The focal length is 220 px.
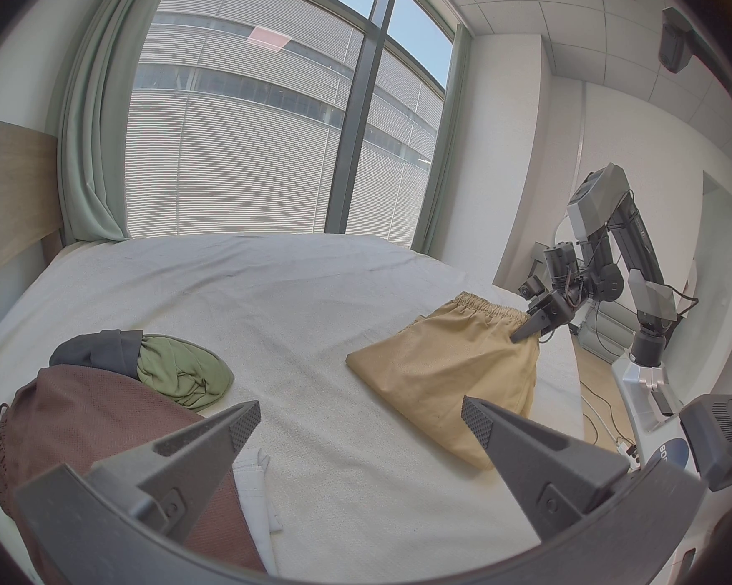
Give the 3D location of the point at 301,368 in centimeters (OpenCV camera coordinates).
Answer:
(-9.8, 11.5, 31.0)

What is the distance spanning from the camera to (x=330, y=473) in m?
0.182

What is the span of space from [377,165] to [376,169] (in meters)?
0.033

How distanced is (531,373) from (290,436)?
31.8 centimetres

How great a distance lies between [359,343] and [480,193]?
202.1 cm

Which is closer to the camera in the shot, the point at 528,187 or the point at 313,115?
the point at 313,115

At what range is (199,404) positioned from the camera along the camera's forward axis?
0.196 metres

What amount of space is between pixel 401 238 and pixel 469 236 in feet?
2.169

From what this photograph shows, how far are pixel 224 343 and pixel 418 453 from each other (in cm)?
32.8

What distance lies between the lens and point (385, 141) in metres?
1.492

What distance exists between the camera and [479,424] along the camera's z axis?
0.254ft

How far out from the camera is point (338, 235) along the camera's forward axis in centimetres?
142.2

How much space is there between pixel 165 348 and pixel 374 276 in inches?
25.47

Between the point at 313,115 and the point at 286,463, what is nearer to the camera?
the point at 286,463

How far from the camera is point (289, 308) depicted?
0.453 m

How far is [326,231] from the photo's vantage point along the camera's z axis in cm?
158.3

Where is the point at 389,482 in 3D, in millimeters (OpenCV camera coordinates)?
(27, 203, 183)

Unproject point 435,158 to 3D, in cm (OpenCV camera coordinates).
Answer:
(65.8, -124.7, 178.5)

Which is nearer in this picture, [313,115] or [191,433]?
[191,433]

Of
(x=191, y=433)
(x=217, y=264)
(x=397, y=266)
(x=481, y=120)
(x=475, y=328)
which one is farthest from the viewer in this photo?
(x=481, y=120)

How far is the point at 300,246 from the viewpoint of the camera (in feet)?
3.161

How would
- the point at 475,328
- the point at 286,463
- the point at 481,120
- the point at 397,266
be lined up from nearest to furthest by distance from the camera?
1. the point at 286,463
2. the point at 475,328
3. the point at 397,266
4. the point at 481,120

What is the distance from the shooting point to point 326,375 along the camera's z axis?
30.9 cm
